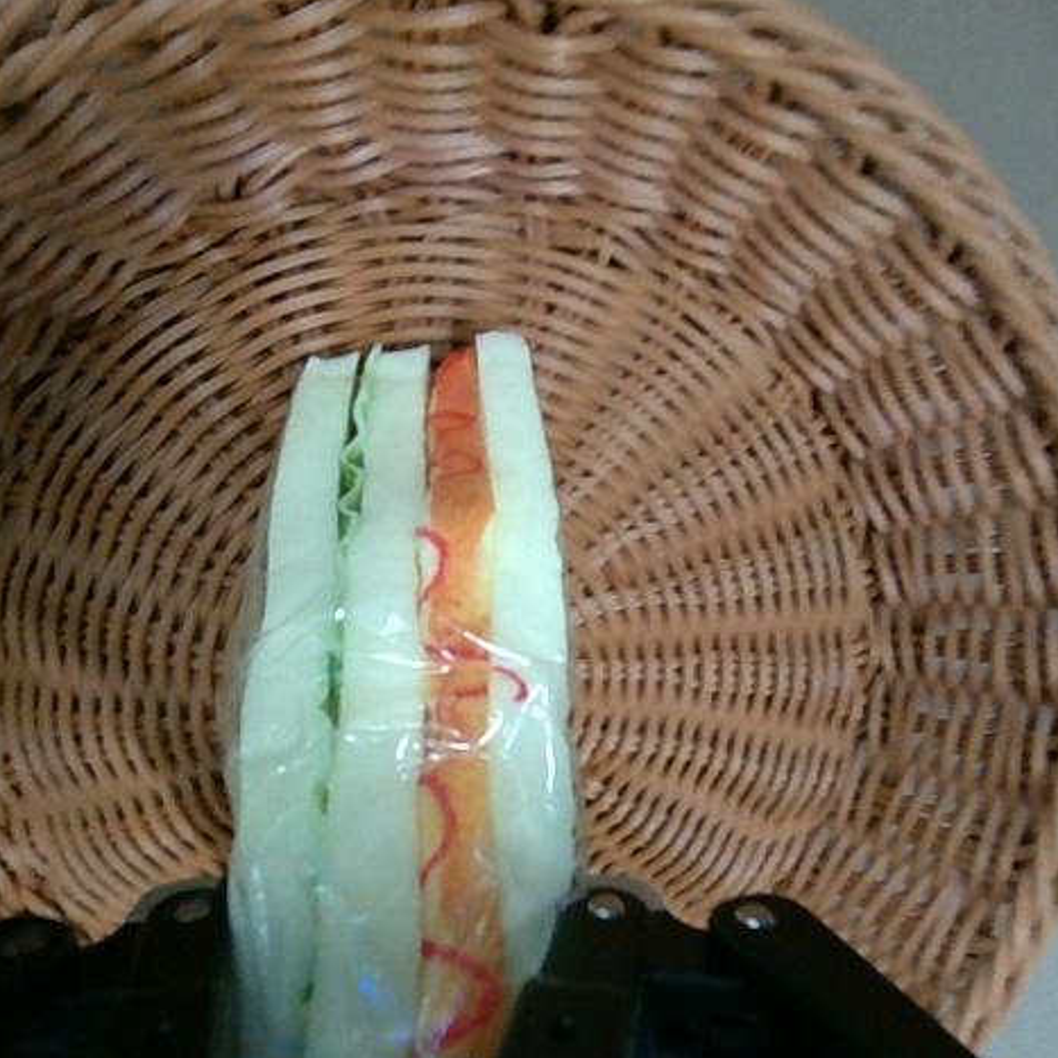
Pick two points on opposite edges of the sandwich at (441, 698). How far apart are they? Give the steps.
Real size ≈ 5.2 cm
Opposite edges: (239, 698), (567, 698)
Size in the image = 567 - 239 = 328 px
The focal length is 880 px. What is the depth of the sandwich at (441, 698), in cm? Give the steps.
Distance from the camera = focal length * real size / size in the image = 880 * 5.2 / 328 = 14.0 cm
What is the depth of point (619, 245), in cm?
19.9
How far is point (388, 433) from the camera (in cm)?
16.6
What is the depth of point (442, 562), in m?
0.15
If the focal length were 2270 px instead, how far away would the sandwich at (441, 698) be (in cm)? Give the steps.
Distance from the camera = focal length * real size / size in the image = 2270 * 5.2 / 328 = 36.0 cm
